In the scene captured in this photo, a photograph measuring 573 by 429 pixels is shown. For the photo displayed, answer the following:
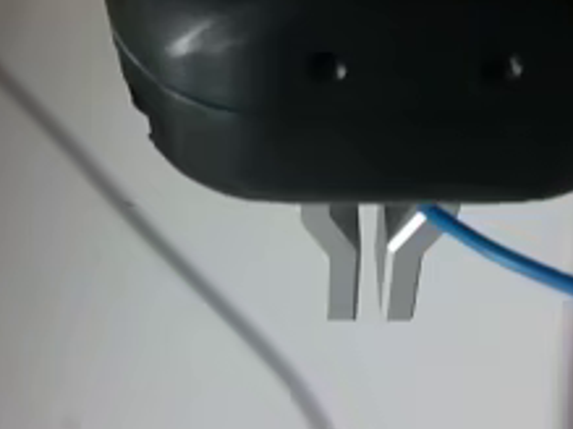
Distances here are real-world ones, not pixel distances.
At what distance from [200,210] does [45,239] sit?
0.108 meters

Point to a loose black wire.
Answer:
(142, 221)

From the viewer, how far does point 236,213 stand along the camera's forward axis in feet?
1.505

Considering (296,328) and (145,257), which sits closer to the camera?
(296,328)

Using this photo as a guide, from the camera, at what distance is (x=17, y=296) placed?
496 mm

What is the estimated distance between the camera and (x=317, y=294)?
415 millimetres

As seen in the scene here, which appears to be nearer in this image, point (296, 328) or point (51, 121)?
point (296, 328)

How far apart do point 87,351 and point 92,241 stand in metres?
0.070

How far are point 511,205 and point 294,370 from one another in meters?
0.137

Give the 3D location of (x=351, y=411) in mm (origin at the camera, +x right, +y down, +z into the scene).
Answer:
(32, 96, 382)

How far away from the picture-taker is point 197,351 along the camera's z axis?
0.432m

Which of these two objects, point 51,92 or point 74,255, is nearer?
point 74,255

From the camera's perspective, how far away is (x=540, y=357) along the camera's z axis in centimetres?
35.1

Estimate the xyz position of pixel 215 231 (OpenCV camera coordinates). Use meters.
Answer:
(-0.041, 0.010, 0.460)

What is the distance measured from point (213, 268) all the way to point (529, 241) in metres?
0.175

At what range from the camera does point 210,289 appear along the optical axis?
445 millimetres

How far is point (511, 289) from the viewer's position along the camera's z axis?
0.369 meters

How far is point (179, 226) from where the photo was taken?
1.549 feet
